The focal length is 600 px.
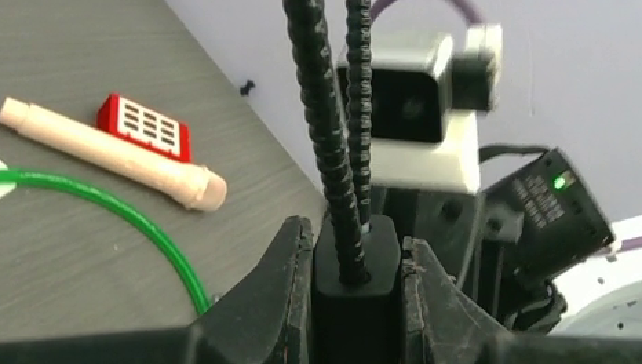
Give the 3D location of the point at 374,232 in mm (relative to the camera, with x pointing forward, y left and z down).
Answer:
(127, -12, 11)

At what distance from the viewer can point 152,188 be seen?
676 millimetres

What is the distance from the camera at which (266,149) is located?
0.886 meters

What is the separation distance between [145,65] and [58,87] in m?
0.157

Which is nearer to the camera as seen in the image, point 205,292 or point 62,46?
point 205,292

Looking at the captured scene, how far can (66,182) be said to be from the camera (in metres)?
0.591

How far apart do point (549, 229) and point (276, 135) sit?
2.381ft

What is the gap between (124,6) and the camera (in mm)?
868

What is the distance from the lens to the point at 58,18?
2.462 feet

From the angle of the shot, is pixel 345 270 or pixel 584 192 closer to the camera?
pixel 345 270

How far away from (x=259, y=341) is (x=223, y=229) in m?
0.645

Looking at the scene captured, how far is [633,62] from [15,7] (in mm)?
750

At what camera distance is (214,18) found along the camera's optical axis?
97.9 cm

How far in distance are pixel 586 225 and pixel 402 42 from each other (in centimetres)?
13.6

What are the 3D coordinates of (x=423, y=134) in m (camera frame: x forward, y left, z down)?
(0.233, -0.041, -0.019)

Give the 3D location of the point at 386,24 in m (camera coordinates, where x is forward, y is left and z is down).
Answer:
(0.855, -0.096, -0.229)

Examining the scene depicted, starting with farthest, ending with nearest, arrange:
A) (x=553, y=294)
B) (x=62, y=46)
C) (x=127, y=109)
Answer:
(x=62, y=46), (x=127, y=109), (x=553, y=294)

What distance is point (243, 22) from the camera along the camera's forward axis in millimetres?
958

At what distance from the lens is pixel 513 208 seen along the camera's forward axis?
0.947 ft

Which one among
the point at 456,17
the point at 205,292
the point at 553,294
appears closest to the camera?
the point at 553,294

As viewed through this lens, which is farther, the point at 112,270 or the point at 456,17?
the point at 456,17

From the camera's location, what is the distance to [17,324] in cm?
48.2

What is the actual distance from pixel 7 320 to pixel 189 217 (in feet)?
0.768
